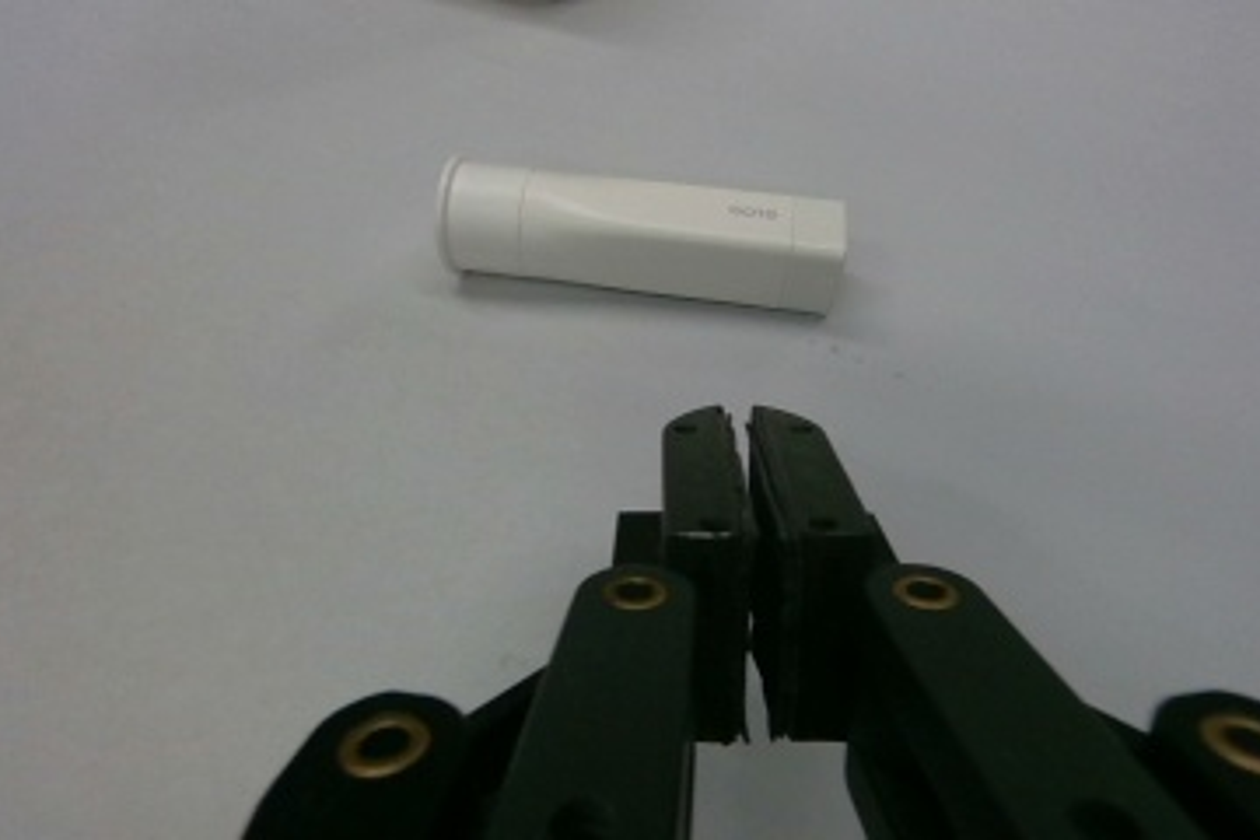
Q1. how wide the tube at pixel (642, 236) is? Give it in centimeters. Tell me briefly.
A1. 2.5 centimeters or so.

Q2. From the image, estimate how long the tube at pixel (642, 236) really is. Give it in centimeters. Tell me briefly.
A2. 8.9 centimeters.

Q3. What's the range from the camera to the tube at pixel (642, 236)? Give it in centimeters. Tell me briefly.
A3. 16.5 centimeters, roughly.

